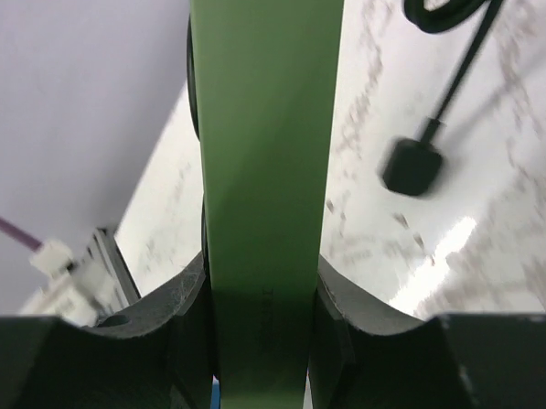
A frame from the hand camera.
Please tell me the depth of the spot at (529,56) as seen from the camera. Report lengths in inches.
The camera is 8.8 in from the spot at (529,56).
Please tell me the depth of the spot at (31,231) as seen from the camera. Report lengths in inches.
The camera is 21.7 in from the spot at (31,231).
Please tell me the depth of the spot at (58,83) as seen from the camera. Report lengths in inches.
The camera is 17.6 in from the spot at (58,83).
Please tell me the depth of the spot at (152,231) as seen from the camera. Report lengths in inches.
The camera is 19.4 in from the spot at (152,231).
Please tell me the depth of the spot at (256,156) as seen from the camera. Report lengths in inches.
The camera is 3.1 in from the spot at (256,156).
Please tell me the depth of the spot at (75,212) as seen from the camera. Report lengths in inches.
The camera is 22.7 in from the spot at (75,212).
